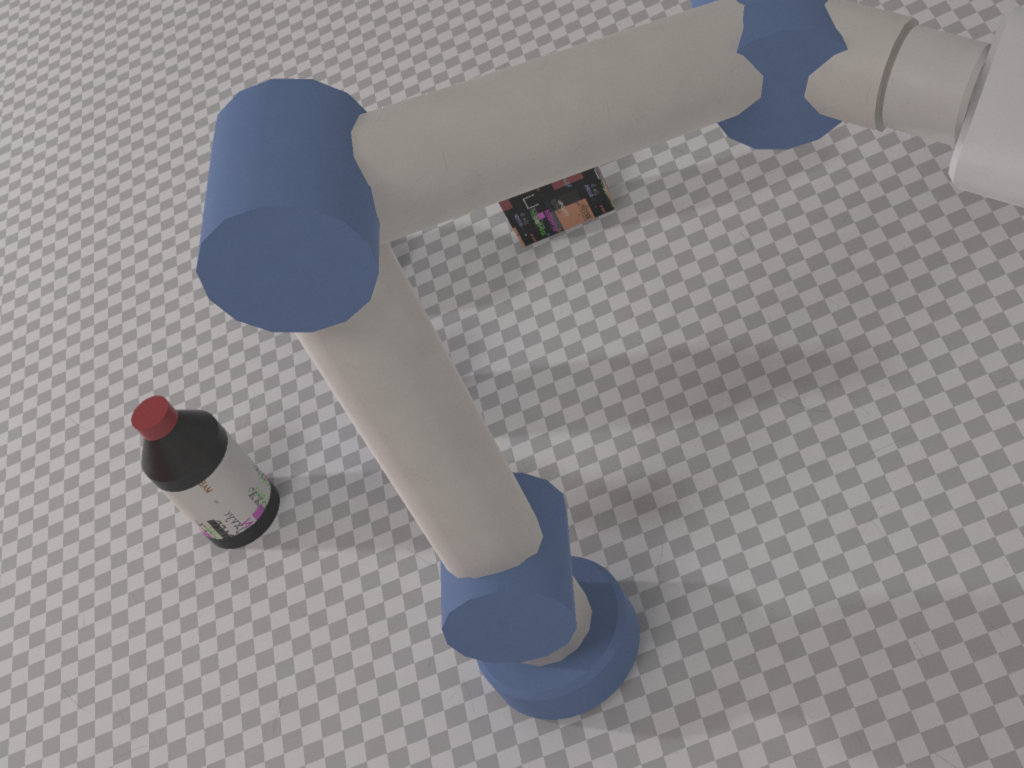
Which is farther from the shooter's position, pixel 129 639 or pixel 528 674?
pixel 129 639

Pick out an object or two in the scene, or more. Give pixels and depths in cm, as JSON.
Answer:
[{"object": "bottle", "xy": [205, 473], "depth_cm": 110.0}]

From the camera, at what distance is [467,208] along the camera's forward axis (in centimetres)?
72.6

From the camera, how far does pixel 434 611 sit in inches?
41.51

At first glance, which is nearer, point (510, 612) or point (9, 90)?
point (510, 612)

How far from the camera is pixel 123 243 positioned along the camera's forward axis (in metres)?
1.460

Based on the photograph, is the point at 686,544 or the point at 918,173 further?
the point at 918,173

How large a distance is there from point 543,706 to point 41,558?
0.493 metres

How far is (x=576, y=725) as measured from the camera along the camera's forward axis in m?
0.958

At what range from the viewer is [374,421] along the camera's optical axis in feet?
2.524

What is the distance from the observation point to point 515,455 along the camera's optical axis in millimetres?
1112

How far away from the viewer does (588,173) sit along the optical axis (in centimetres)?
119.8

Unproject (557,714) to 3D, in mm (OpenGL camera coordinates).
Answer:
(28, -205, -956)

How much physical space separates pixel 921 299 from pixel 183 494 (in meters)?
0.537

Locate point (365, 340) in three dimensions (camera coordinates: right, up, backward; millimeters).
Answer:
(-69, 20, -724)

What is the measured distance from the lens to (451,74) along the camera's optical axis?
1425 millimetres

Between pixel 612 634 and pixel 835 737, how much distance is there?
0.480 feet

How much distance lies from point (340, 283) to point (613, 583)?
36.8 cm
